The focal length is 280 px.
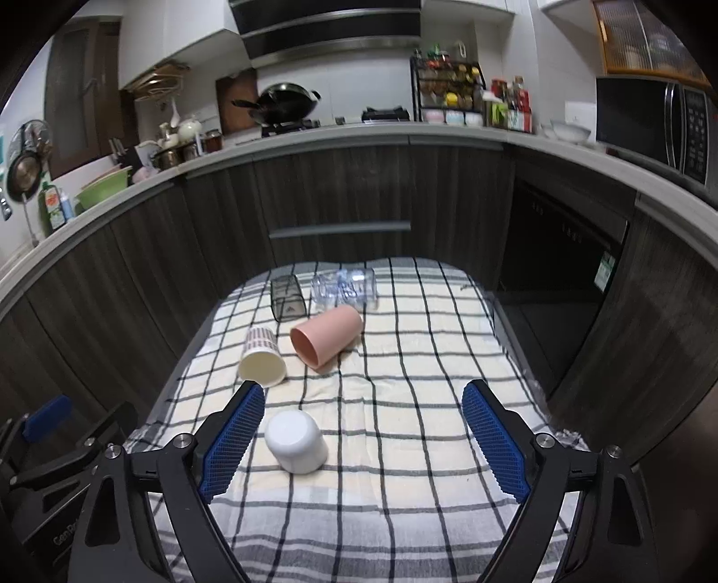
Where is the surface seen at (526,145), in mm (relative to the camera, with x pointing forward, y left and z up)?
(658, -521, 523)

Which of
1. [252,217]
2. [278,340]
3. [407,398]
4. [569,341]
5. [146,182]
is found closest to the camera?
[407,398]

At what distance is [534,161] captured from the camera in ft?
2.212

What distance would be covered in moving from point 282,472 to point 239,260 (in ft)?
3.637

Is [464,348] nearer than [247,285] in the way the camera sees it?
Yes

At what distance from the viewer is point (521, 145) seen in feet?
2.353

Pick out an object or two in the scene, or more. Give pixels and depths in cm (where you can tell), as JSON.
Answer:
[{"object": "white cup", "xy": [293, 442], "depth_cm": 26.5}, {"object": "dark clear container", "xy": [287, 298]}, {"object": "striped cup", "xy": [263, 356], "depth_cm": 38.2}, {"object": "clear glass", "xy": [345, 287]}, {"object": "checked cloth", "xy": [404, 404], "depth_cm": 37.1}, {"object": "pink cup", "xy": [327, 337], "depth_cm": 41.4}]

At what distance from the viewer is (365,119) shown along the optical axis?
966 millimetres

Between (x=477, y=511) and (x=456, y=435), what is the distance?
0.363 ft

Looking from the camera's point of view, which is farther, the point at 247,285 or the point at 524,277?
the point at 524,277

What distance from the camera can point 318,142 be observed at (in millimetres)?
862

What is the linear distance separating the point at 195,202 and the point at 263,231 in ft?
1.213

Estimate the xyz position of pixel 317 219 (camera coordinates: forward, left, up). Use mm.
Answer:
(1060, 184, 360)

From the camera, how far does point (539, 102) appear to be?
0.707 meters

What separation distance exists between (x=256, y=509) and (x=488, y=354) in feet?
1.370

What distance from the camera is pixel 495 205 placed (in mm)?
956

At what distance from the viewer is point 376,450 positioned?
31.6 cm

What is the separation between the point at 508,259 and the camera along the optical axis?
102.7cm
